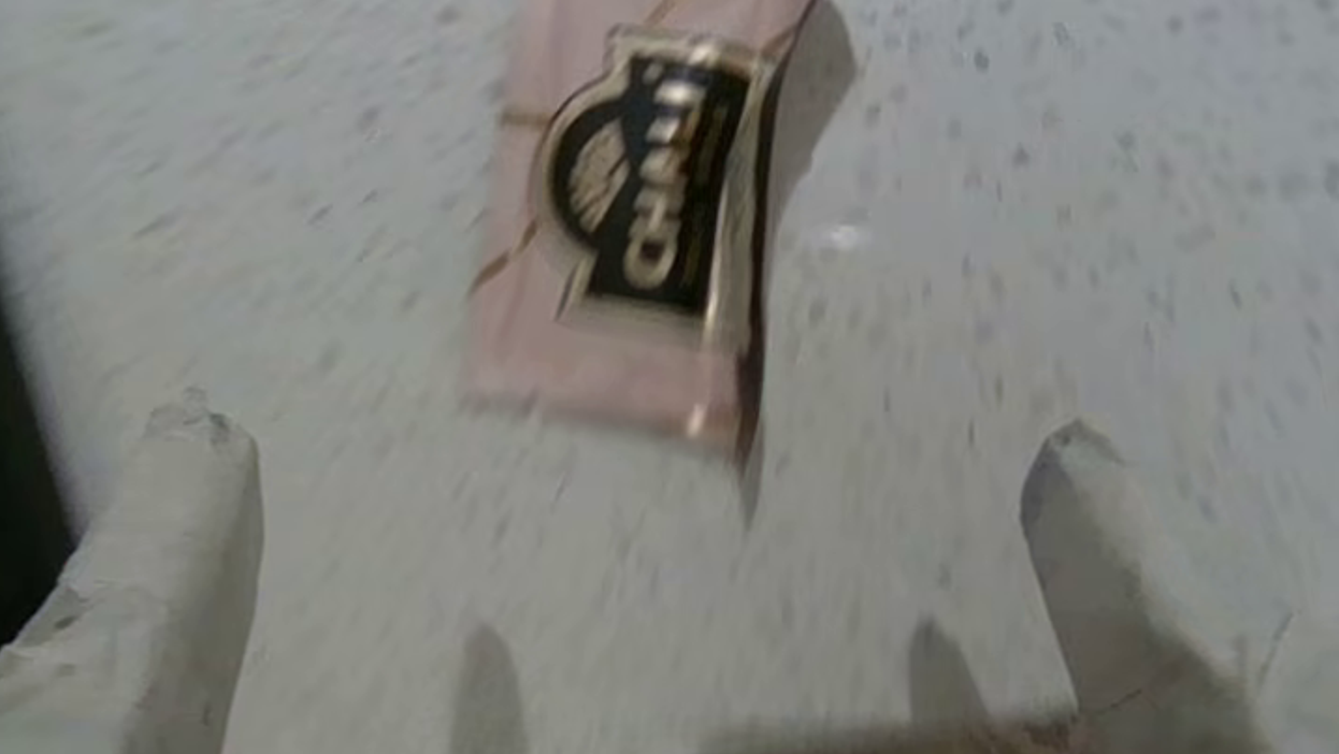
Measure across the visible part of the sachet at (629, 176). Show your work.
Actual span ~ 5.2 cm
Edge pixels: (495, 152), (767, 202)
Apparent span = sqrt((767 - 495)**2 + (202 - 152)**2) = 277 px
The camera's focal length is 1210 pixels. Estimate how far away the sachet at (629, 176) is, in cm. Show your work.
Distance = focal length * actual span / apparent span = 1210 * 5.2 / 277 = 22.7 cm
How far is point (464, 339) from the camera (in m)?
0.23
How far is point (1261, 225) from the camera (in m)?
0.20
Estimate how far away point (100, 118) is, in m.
0.24
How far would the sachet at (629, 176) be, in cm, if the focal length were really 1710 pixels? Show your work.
Distance = focal length * actual span / apparent span = 1710 * 5.2 / 277 = 32.1 cm
